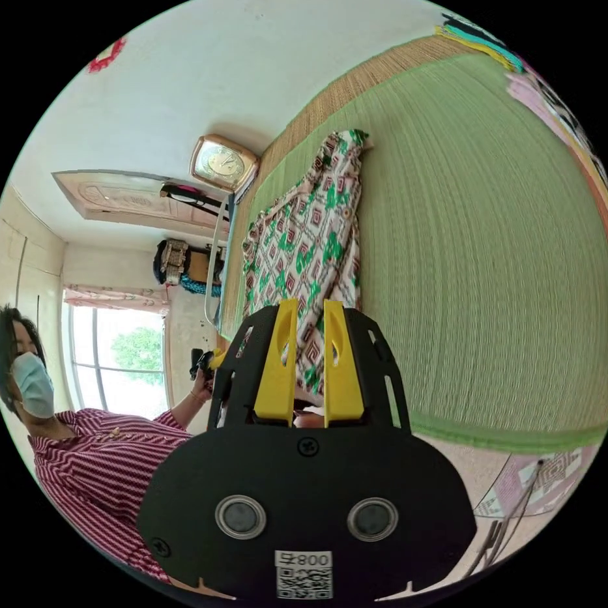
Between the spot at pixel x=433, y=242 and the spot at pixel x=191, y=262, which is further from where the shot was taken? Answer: The spot at pixel x=191, y=262
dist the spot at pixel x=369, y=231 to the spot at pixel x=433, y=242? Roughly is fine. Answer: 128 mm
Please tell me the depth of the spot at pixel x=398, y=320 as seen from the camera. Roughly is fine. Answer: 270 mm
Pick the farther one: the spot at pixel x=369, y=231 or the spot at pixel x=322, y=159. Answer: The spot at pixel x=322, y=159
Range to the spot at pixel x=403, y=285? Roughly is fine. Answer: 270 mm
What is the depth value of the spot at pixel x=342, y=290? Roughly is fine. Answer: 366 mm
